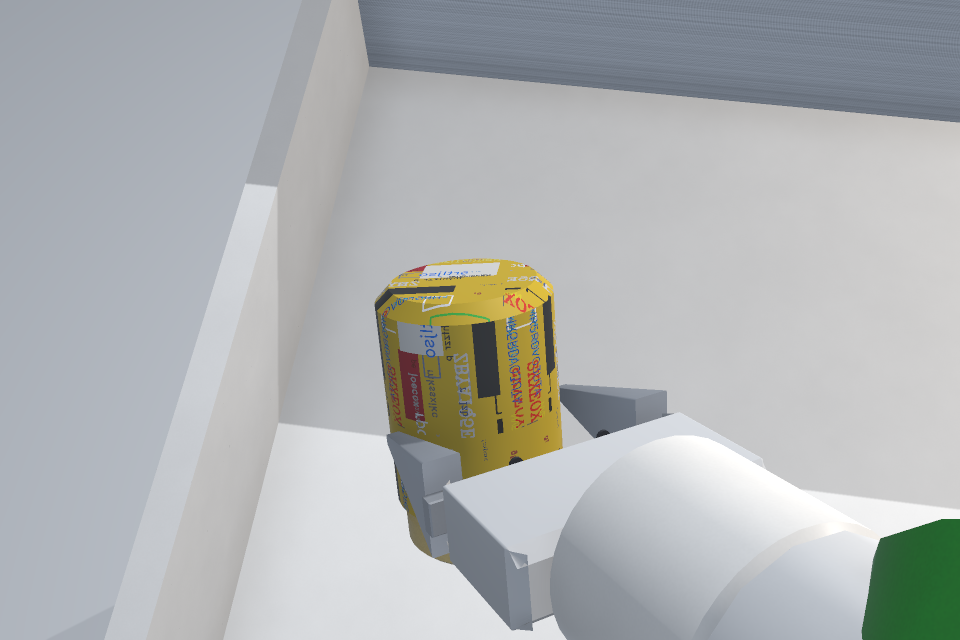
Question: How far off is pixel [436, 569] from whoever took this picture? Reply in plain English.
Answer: About 23.8 inches.

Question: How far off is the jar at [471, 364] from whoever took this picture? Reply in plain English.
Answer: About 13.7 inches.

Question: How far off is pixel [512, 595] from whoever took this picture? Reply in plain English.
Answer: About 10.8 inches.

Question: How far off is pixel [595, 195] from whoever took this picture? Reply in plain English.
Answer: About 28.9 inches.

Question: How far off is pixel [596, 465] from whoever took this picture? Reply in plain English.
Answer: About 12.2 inches.

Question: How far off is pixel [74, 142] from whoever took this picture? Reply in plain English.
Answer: About 77.3 inches.

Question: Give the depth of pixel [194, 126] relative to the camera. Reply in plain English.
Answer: Depth: 77.8 inches.

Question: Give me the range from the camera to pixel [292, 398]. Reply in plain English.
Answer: About 26.0 inches.

